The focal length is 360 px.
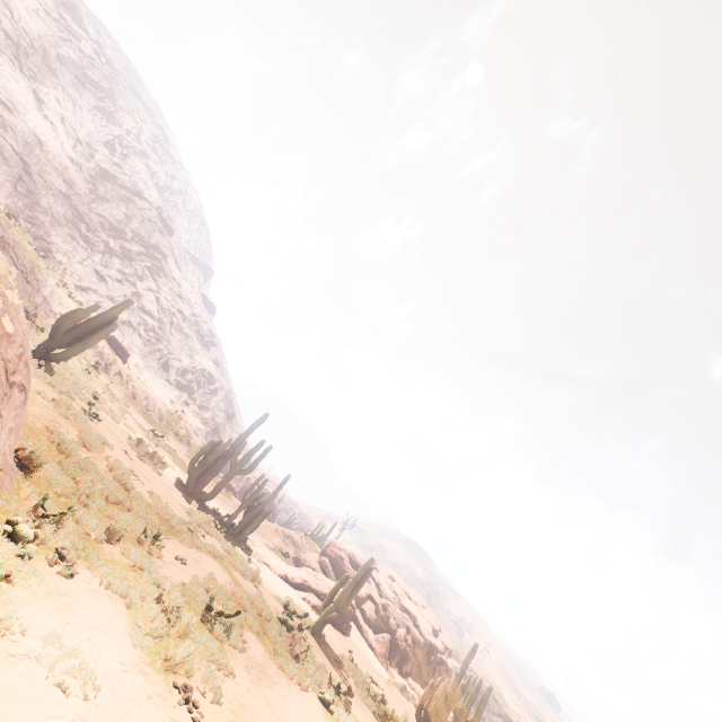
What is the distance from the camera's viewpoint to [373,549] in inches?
3113

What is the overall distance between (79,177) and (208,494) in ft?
169

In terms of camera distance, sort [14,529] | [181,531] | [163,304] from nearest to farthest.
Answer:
[14,529] → [181,531] → [163,304]

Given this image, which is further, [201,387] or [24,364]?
[201,387]

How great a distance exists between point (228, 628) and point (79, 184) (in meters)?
57.5

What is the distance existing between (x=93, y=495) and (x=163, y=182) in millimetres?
80002

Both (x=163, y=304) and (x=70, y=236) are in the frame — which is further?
(x=163, y=304)

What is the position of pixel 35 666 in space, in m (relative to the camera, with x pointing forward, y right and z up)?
(3.49, -3.15, -2.95)

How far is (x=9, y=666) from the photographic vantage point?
331 centimetres

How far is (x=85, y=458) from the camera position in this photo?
9.10 m

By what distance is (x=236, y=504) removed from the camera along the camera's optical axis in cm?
2838

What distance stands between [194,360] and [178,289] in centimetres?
1245

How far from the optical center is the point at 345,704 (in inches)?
386

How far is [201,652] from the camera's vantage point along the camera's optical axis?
6062 mm

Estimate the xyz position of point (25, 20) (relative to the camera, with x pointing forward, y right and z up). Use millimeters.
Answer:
(47719, -44364, 44960)

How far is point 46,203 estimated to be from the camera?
120 ft

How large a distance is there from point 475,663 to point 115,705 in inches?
3087

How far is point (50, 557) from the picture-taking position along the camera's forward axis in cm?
507

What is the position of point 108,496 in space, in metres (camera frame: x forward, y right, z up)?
(8.62, -6.02, -3.24)

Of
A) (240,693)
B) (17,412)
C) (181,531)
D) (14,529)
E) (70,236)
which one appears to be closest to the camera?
(14,529)

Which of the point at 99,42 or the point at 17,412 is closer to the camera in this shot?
the point at 17,412

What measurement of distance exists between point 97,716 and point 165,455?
21683mm

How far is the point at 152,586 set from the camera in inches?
266
